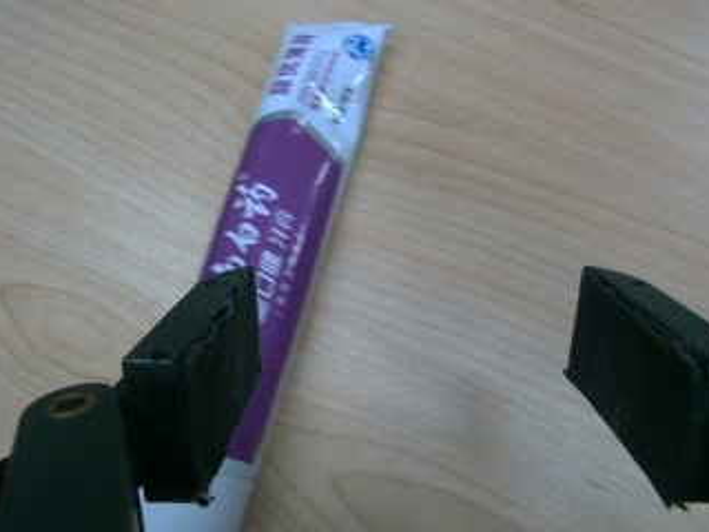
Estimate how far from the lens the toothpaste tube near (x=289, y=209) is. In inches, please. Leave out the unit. 5.9
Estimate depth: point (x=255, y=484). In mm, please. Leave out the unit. 139
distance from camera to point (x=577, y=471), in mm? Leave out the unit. 137
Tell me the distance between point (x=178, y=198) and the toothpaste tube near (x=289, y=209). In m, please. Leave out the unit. 0.051
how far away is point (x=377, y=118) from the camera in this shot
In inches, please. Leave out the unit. 7.5
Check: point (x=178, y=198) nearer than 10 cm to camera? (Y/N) N.
